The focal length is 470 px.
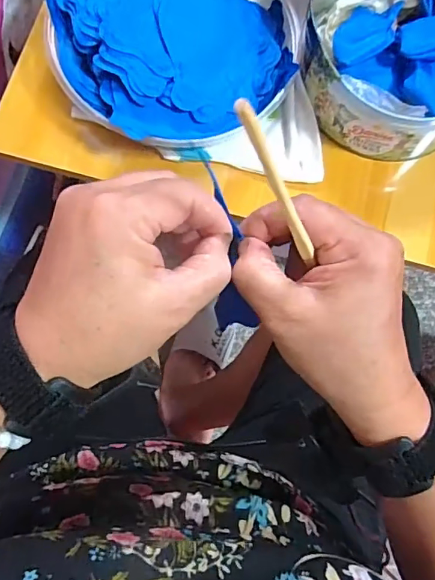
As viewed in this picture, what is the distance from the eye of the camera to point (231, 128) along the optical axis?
45.6 cm

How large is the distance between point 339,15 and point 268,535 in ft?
1.60

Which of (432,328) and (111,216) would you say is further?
(432,328)

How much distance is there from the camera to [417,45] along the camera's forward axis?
0.42 metres

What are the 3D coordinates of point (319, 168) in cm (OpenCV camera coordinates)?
(10.0, -11.9, 45.7)

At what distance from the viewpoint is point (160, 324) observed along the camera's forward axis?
22.2 cm

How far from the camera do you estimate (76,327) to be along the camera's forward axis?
0.21 m

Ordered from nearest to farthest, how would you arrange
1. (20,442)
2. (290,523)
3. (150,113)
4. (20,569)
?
1. (20,569)
2. (20,442)
3. (290,523)
4. (150,113)

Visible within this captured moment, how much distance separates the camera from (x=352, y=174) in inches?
18.16

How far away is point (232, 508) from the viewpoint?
0.30 metres

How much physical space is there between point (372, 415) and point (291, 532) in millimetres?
121

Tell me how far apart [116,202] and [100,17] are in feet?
0.99

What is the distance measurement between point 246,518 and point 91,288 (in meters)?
0.19

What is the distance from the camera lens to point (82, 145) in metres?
0.47

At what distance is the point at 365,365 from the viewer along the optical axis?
0.23 m

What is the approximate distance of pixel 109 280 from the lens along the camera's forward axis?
0.679 ft

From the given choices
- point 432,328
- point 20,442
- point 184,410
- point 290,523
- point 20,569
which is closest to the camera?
point 20,569

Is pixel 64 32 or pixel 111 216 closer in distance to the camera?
pixel 111 216

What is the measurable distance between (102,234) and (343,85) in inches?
11.88

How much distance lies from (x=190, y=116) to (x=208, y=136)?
0.082 ft

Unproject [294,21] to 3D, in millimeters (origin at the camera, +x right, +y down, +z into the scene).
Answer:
(75, -262, 459)

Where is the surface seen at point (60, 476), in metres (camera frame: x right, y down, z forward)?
(-0.118, 0.140, 0.359)

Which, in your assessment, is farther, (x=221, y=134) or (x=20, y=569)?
(x=221, y=134)
